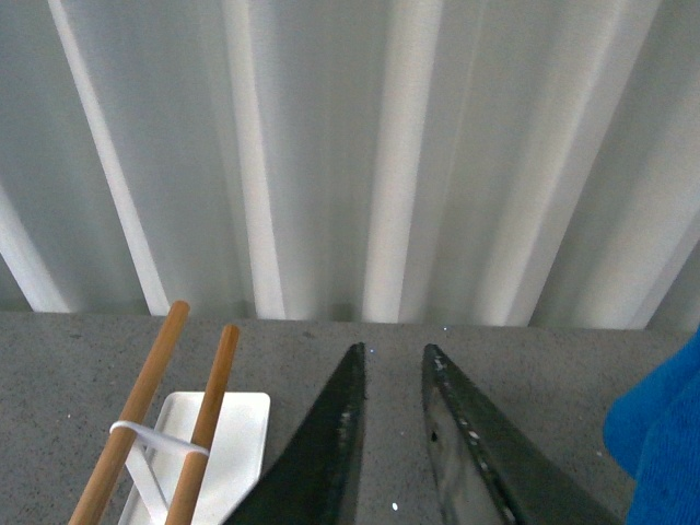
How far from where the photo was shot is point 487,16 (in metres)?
0.399

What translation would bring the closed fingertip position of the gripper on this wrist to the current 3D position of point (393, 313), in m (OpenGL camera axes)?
(0.048, -0.036, -0.477)

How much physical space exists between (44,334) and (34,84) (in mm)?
295

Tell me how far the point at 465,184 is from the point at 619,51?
0.191 meters

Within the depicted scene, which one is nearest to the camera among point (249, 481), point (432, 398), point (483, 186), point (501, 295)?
point (432, 398)

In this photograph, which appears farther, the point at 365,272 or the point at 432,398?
the point at 365,272

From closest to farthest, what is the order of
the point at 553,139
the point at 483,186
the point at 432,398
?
1. the point at 432,398
2. the point at 553,139
3. the point at 483,186

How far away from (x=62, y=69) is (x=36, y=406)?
13.54 inches

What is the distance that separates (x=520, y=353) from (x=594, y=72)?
32.6cm

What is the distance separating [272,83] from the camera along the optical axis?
39.4cm

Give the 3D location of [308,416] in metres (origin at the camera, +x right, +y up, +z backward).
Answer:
(-0.007, -0.025, -0.073)

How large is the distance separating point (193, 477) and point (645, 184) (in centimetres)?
53.0

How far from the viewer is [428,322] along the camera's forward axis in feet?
2.072

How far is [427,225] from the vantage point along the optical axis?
1.674 ft

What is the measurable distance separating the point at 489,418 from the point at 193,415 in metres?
0.432

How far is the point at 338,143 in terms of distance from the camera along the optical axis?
47.0 cm

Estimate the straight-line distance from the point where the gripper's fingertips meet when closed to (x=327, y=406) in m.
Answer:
0.029

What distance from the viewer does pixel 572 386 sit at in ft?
1.660

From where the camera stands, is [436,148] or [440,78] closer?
[440,78]

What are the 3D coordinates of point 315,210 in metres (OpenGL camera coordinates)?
(-0.039, 0.068, -0.501)

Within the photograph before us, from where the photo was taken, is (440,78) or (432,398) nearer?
(432,398)

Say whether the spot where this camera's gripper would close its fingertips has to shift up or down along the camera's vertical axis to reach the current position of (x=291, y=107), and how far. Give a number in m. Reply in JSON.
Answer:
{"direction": "up", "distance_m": 0.176}

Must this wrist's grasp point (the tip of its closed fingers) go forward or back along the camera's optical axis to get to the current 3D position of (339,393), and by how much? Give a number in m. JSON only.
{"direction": "back", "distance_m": 0.023}

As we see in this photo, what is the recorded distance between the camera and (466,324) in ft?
2.102

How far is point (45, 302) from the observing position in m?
0.564

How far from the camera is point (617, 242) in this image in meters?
0.535

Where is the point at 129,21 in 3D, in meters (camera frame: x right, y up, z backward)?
(-0.192, 0.217, -0.377)
